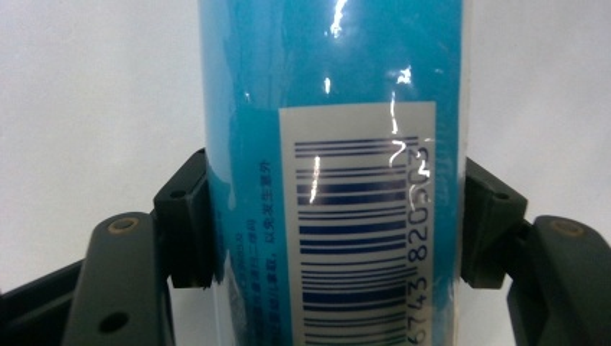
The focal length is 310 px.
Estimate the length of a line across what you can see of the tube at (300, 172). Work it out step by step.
Physical span: about 5.8 cm
Endpoints: (209, 172), (461, 172)
Span in the image = 461 - 209 = 252 px
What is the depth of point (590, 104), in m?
0.119
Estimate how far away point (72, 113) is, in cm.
9.9
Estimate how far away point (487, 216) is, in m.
0.074
